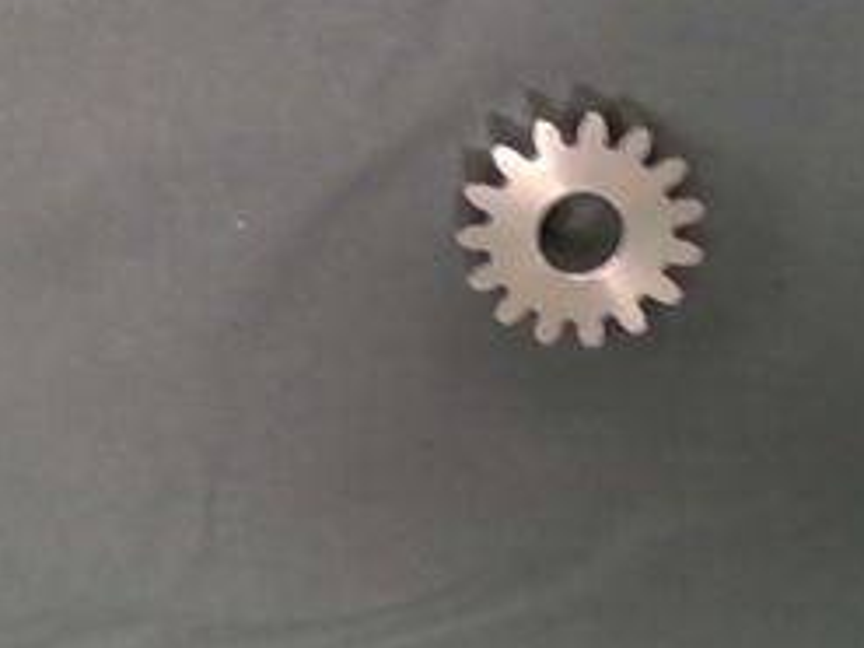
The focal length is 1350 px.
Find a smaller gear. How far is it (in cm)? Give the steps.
Pixel: (582, 232)
Opposite edges: (481, 257), (691, 200)
Size in the image = sqrt((691 - 481)**2 + (257 - 200)**2) = 218 px
Real size ~ 4.0 cm
Depth = focal length * real size / size in the image = 1350 * 4.0 / 218 = 24.8 cm
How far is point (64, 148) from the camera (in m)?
0.26
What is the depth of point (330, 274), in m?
0.27
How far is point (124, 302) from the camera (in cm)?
27.2
